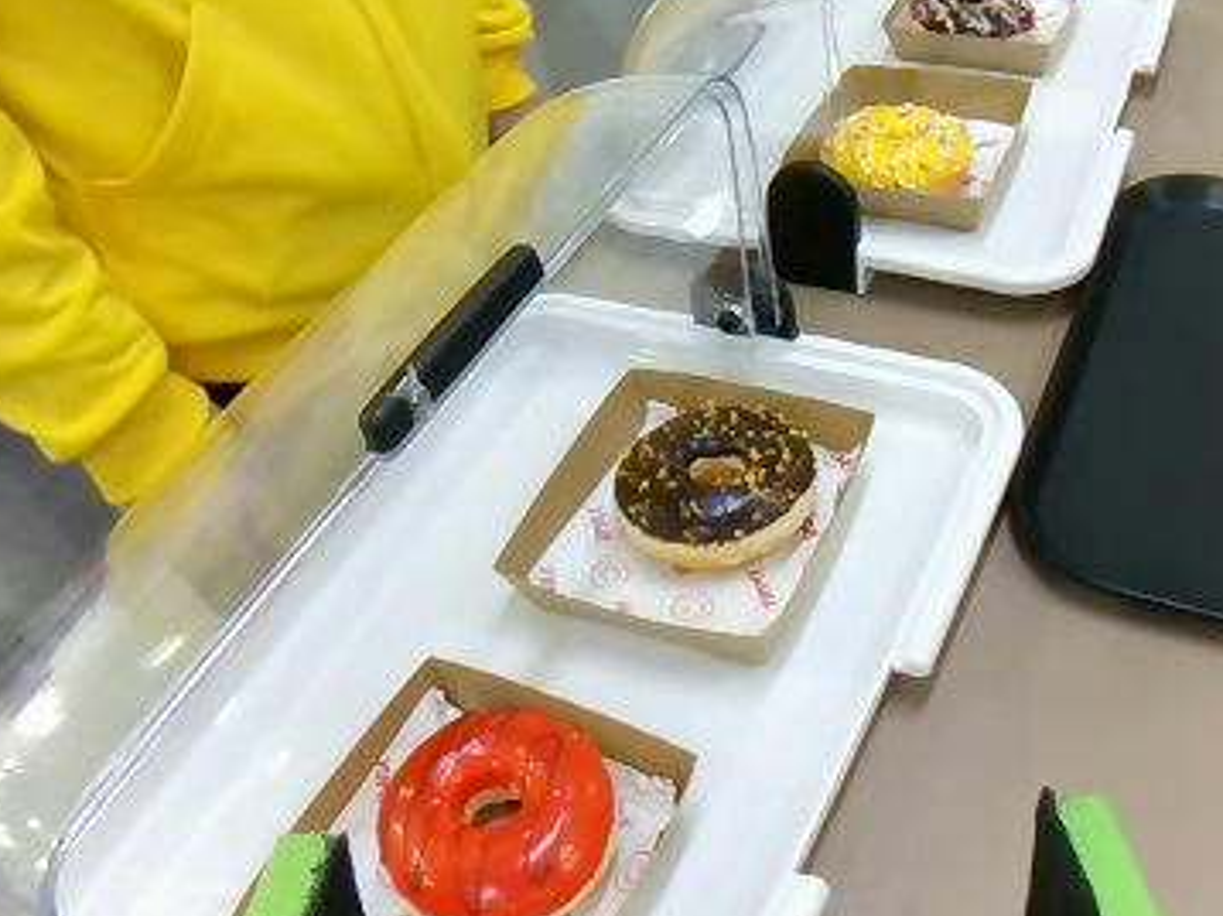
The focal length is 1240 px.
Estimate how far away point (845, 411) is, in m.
0.593
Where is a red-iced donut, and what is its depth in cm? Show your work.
Location: (500, 811)
Edge pixels: (380, 823), (613, 823)
Span in pixels = 613 - 380 = 233 px
True span: about 8.7 cm
Depth = focal length * true span / span in pixels = 1240 * 8.7 / 233 = 46.3 cm
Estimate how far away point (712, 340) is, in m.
0.649
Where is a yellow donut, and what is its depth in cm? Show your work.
Location: (893, 145)
Edge pixels: (828, 138), (971, 154)
Span in pixels = sqrt((971 - 828)^2 + (154 - 138)^2) = 144 px
True span: about 8.9 cm
Depth = focal length * true span / span in pixels = 1240 * 8.9 / 144 = 76.6 cm
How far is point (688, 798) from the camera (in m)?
0.477
